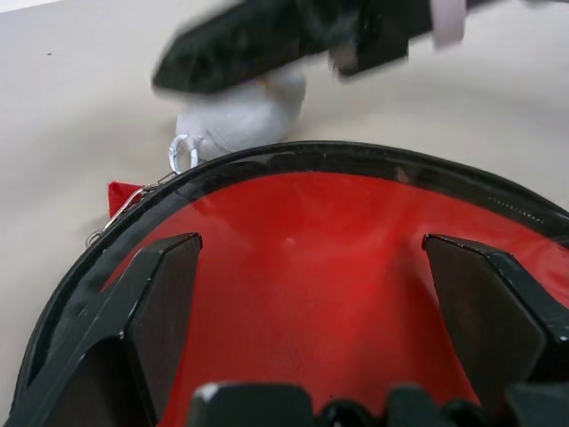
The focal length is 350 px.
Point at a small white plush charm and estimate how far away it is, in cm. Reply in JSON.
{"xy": [255, 113], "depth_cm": 15.8}
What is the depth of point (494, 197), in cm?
13.0
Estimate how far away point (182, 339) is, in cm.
8.5
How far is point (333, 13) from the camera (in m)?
0.11
